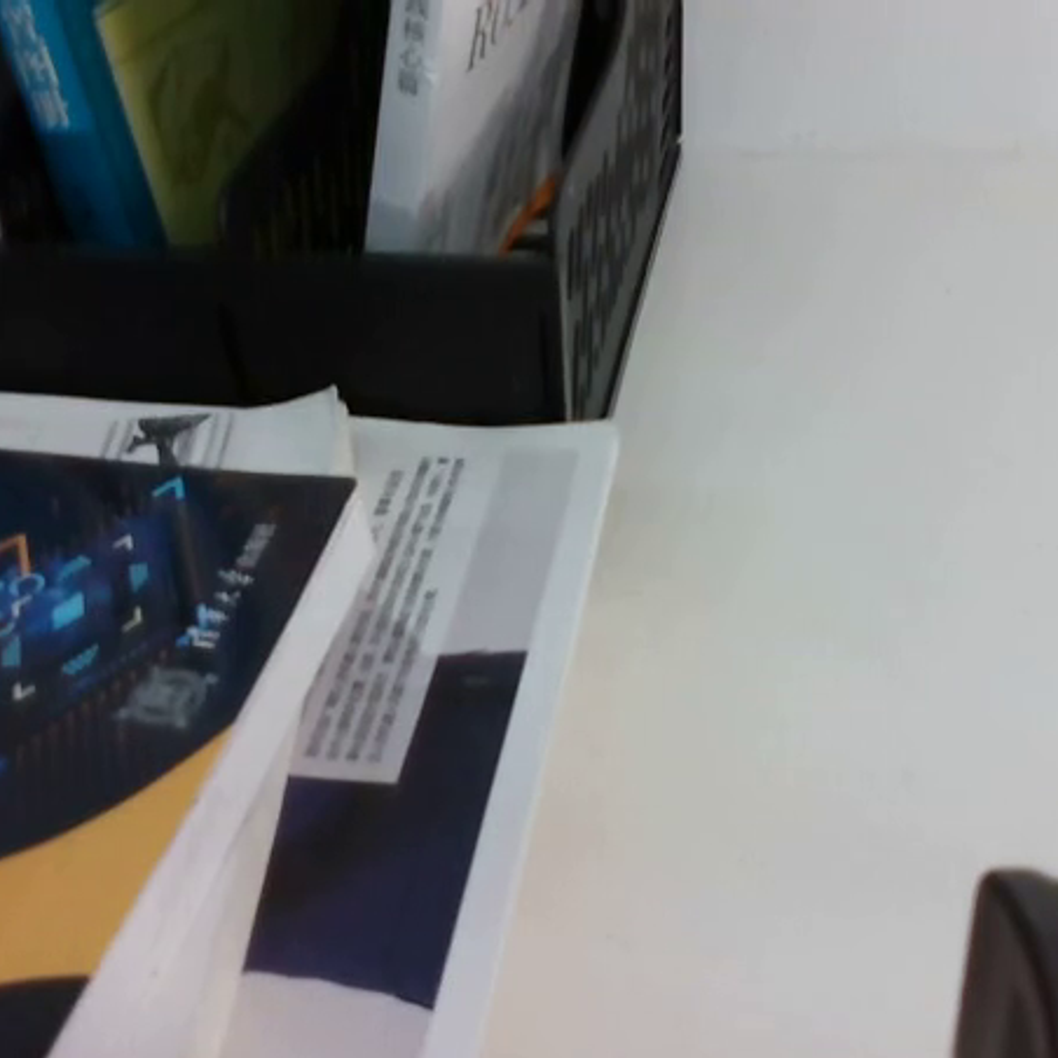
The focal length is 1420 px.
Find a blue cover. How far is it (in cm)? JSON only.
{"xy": [52, 40], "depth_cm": 36.7}
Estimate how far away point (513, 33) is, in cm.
38.3
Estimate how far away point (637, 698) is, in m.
0.33
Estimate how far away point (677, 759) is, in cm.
31.8
